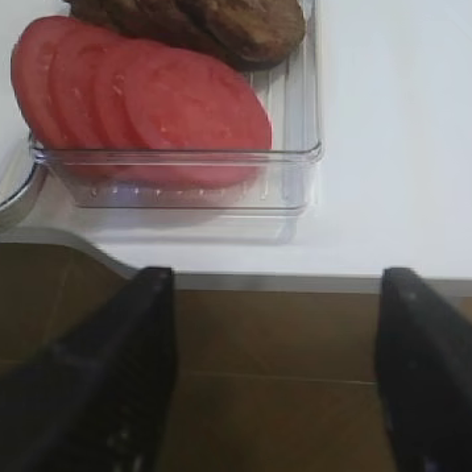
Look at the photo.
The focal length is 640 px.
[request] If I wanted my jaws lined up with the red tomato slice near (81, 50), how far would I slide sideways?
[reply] Roughly 9.5 centimetres to the left.
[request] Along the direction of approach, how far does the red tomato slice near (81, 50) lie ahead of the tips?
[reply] About 21.2 centimetres along the axis.
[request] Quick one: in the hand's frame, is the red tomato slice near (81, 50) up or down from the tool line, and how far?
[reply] A correction of 1.2 centimetres up.
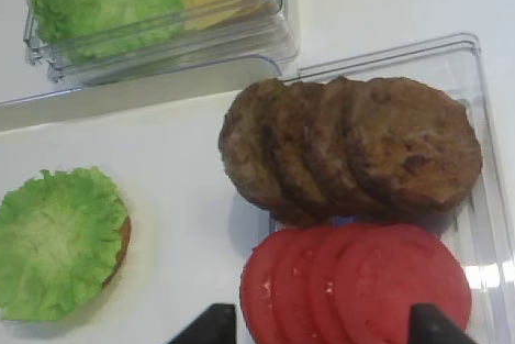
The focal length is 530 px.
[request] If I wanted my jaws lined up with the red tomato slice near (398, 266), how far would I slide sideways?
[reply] Roughly 4.3 centimetres to the right.
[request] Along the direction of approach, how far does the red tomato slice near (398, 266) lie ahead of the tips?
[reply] About 16.8 centimetres along the axis.
